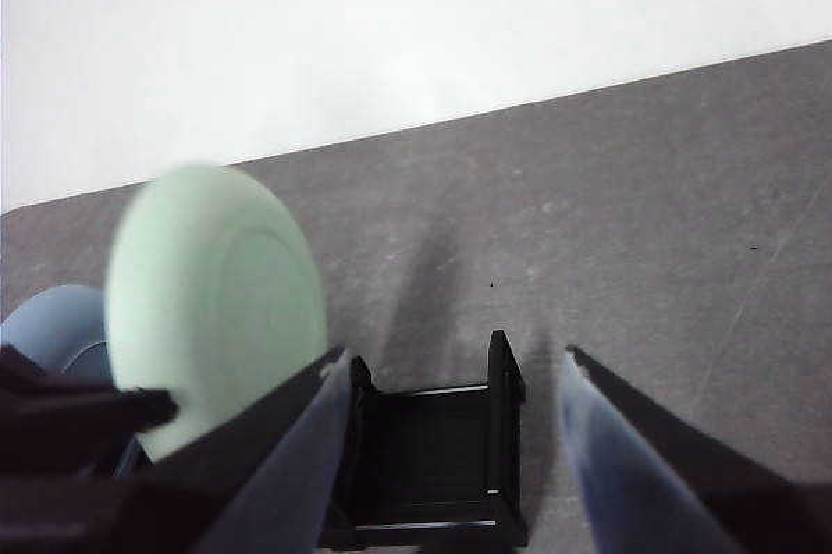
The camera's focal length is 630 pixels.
The z-distance from the camera to the green plate @ (216, 291) is 32 cm.
For the fingers to line up with the green plate @ (216, 291), the hand should shift 12 cm left.
